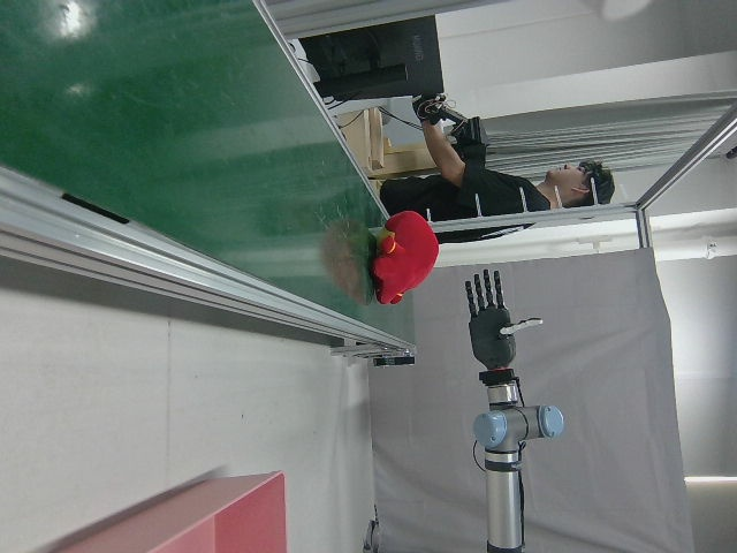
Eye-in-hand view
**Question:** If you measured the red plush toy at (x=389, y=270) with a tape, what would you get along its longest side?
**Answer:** The longest measurement of the red plush toy at (x=389, y=270) is around 16.7 cm.

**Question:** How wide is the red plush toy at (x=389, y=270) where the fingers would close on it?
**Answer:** From the image, the width of the red plush toy at (x=389, y=270) is estimated at 11.0 cm.

